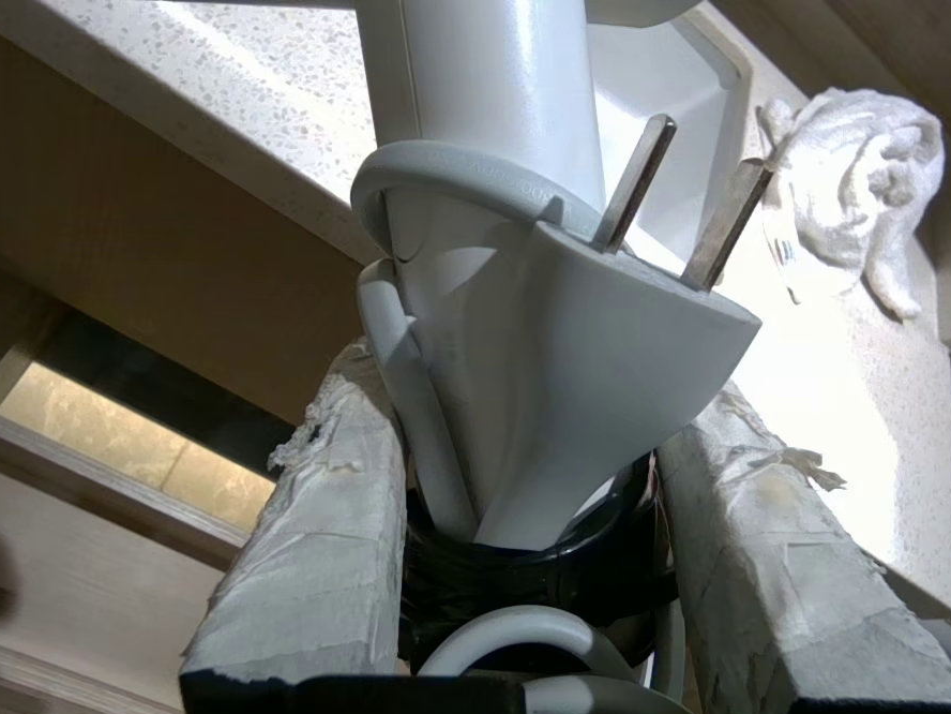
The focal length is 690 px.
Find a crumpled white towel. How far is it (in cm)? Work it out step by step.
Pixel: (856, 181)
Edges: (826, 297), (858, 91)
Size in pixels = sqrt((858 - 826)^2 + (297 - 91)^2) = 208 px
Physical size ≈ 17.5 cm
Depth = focal length * physical size / size in pixels = 690 * 17.5 / 208 = 58.1 cm
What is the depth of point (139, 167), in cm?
39.7
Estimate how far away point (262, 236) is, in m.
0.42
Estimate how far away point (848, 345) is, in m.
0.56
